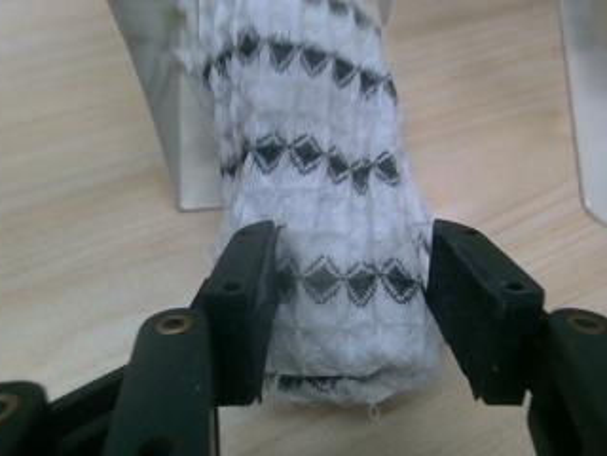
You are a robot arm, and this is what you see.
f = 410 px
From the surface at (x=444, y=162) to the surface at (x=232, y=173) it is 8.6cm.
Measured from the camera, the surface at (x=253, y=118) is 11.2cm away.
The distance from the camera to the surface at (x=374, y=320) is 9.1cm.
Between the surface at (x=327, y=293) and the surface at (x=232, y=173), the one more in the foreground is the surface at (x=327, y=293).
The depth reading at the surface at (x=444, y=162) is 15.9cm.
